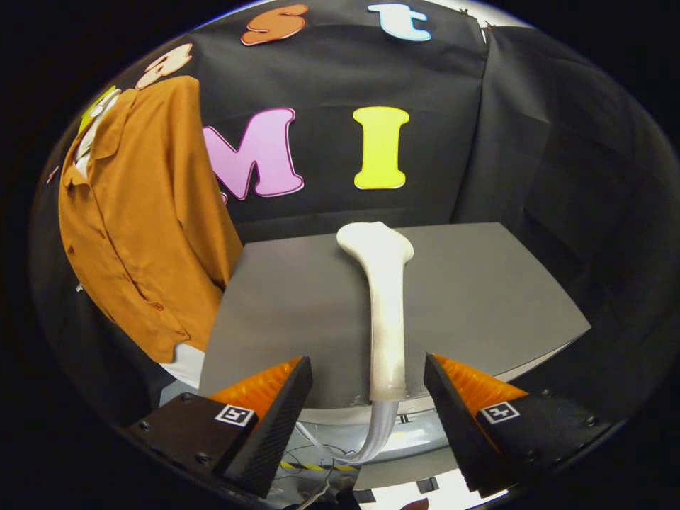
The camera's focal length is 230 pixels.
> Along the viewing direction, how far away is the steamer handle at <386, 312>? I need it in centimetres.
22.6 centimetres
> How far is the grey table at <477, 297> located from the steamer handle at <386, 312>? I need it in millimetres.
136 millimetres
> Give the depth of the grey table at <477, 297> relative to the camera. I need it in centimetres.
25.9 centimetres
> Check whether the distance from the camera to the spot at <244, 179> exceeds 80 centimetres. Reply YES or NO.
NO
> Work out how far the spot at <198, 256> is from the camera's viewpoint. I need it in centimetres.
28.7 centimetres
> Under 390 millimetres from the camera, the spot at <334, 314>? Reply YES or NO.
YES
